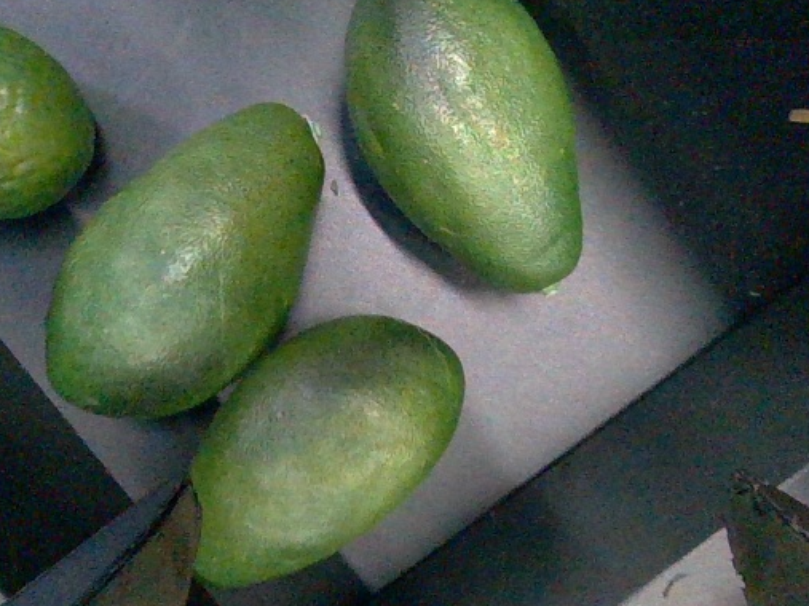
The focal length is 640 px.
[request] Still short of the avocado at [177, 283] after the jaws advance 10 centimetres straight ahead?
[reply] no
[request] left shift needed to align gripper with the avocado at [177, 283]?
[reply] yes
